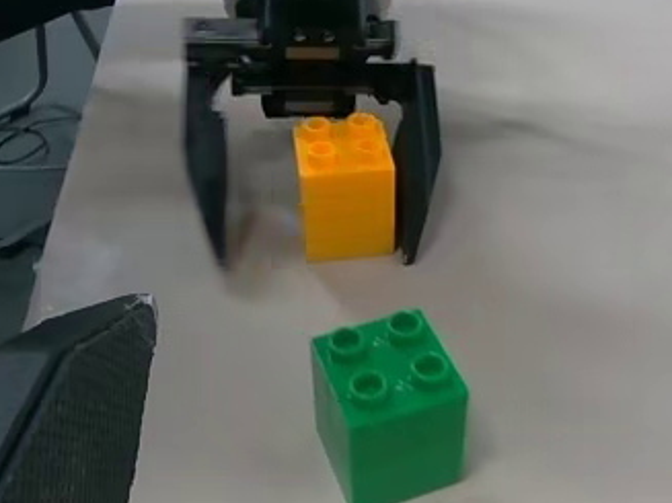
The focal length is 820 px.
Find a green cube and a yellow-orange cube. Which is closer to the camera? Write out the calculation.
Green cube: pixel (391, 407), depth ≈ 18.4 cm
Yellow-orange cube: pixel (340, 185), depth ≈ 25.6 cm
Depths: 18.4 < 25.6
Closer: green cube
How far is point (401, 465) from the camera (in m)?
0.19
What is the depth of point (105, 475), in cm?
8.1
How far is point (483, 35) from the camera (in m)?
0.40
